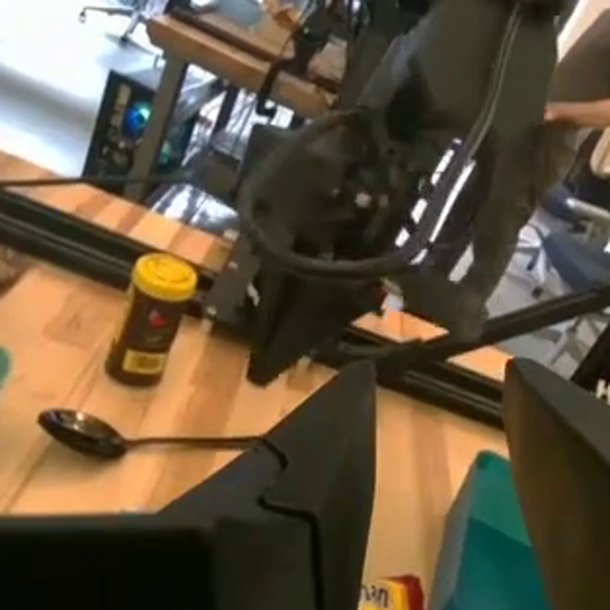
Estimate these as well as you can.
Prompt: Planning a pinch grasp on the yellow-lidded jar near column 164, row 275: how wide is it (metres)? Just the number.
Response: 0.041

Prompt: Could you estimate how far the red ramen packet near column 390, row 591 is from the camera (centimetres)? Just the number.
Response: 41.6

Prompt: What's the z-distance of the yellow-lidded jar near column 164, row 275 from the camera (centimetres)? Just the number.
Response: 50.3

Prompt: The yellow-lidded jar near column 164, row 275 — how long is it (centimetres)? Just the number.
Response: 11.5

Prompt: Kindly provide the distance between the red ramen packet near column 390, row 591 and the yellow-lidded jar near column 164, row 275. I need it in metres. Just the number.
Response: 0.290

